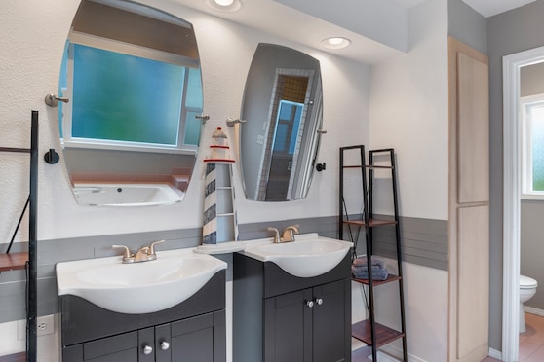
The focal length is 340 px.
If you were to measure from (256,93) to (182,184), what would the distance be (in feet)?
2.31

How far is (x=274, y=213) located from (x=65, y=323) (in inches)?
48.6

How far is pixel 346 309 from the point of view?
1.97 m

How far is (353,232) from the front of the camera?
2.54 metres

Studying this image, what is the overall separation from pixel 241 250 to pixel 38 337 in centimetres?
94

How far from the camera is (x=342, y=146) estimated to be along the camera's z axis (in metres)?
2.48

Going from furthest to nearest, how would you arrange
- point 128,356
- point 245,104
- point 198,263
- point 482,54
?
point 482,54 > point 245,104 > point 198,263 > point 128,356

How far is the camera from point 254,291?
1.73 meters

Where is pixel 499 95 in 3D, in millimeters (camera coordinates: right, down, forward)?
(1613, -603, 2353)

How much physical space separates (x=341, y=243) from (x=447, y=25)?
5.10 ft

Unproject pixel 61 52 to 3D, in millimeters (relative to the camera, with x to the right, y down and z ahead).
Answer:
(-899, -553, 1514)

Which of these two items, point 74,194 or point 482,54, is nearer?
point 74,194

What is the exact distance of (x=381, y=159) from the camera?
8.43ft

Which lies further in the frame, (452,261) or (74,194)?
(452,261)

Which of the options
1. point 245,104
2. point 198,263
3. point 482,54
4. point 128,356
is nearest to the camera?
point 128,356

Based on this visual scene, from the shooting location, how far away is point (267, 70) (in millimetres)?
2100

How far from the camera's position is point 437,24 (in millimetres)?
2211

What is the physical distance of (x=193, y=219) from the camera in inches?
72.5

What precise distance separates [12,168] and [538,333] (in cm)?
375

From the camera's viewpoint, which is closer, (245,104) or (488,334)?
(245,104)

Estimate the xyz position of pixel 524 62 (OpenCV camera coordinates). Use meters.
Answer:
(1.73, -0.81, 2.27)

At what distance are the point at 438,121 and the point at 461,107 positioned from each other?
182mm

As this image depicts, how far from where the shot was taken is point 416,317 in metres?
2.29
